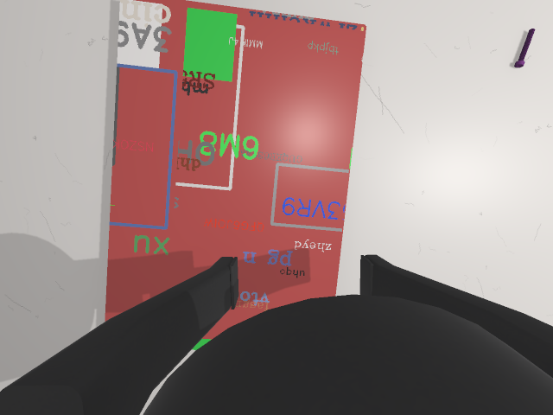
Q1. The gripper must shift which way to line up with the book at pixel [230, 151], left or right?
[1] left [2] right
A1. [1]

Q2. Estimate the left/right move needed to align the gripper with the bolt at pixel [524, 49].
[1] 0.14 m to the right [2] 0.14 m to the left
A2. [1]

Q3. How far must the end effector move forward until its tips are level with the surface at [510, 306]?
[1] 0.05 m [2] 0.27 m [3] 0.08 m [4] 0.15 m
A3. [1]

